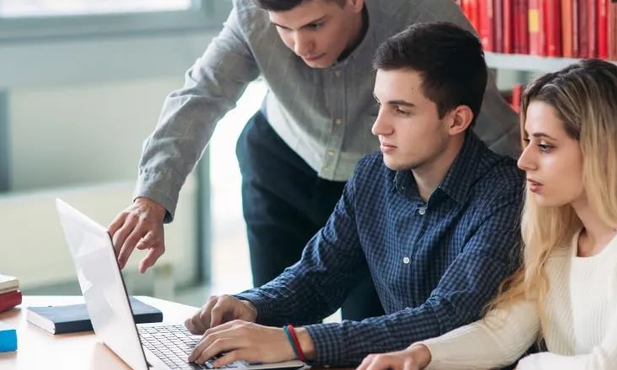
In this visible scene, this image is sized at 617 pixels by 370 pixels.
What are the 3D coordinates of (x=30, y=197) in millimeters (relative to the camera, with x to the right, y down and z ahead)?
(-867, 38, 3720)

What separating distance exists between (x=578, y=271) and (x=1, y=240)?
2.28 m

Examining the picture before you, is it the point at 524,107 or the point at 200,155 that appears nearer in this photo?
the point at 524,107

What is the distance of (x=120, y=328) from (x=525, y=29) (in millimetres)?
1757

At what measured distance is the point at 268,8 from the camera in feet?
7.20

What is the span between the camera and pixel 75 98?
4058 millimetres

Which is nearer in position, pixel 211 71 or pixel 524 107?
pixel 524 107

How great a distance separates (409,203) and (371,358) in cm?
48

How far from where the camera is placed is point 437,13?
2444 mm

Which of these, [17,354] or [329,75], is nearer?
[17,354]

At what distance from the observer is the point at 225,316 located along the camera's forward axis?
1.95 metres

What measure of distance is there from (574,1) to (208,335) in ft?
5.40

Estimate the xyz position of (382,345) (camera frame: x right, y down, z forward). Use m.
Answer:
(0.11, 0.24, 1.80)

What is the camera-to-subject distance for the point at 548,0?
3.06 meters

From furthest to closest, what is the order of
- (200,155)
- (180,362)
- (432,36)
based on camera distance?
(200,155)
(432,36)
(180,362)

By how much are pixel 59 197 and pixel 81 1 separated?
77cm

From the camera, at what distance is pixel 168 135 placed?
243 cm

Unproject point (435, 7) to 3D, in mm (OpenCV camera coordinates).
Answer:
(261, -366, 2444)

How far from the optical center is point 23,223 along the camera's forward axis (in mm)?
3692

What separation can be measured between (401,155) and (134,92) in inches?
94.8

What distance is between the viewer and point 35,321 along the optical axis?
2032 mm

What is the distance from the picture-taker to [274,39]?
2.52 m

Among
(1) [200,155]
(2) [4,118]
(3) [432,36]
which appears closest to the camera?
(3) [432,36]
